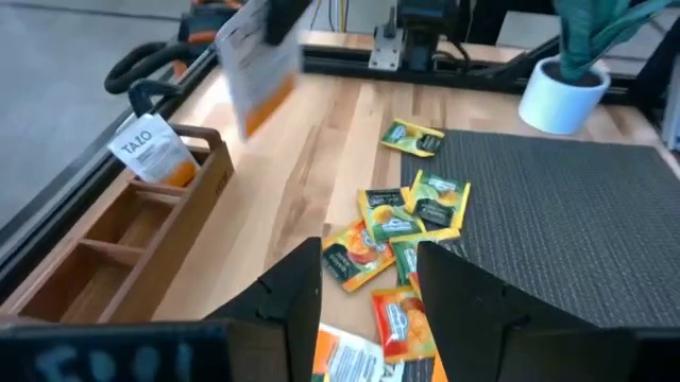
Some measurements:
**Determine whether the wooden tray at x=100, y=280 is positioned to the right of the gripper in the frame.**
no

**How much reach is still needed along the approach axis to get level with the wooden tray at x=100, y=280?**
181 millimeters

